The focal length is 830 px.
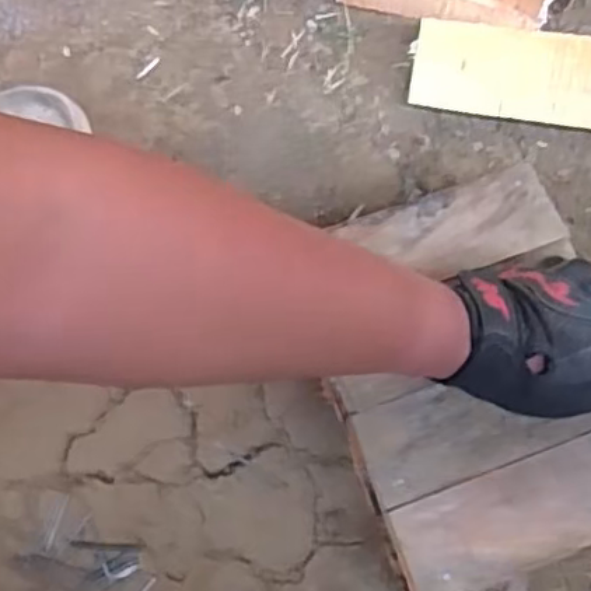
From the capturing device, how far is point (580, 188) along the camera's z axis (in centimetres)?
64.0

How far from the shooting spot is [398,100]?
665mm

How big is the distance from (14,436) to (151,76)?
305 millimetres

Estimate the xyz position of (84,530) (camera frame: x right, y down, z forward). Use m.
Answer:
(-0.147, 0.163, 0.588)

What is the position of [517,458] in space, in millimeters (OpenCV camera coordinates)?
(134, 98, 504)

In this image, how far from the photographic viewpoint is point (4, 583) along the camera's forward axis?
579 mm

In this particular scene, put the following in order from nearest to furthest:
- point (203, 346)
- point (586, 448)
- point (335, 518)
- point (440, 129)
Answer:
1. point (203, 346)
2. point (586, 448)
3. point (335, 518)
4. point (440, 129)

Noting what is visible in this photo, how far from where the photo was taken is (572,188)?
2.100 ft

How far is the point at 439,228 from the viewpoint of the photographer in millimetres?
555

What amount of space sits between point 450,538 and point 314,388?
0.506 feet

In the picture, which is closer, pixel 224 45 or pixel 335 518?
pixel 335 518

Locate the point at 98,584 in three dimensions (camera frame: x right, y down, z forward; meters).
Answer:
(-0.134, 0.197, 0.575)

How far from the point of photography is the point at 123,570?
57.7 centimetres

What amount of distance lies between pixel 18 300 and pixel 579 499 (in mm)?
359

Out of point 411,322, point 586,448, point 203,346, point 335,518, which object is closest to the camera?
point 203,346

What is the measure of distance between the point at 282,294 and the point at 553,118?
364mm

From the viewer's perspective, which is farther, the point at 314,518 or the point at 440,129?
the point at 440,129

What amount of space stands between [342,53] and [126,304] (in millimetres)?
424

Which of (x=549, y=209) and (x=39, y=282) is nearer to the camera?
(x=39, y=282)

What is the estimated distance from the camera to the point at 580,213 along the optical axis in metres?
0.634

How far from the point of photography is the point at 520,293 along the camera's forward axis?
0.460 metres

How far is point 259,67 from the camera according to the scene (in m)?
0.693

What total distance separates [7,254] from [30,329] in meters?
0.035
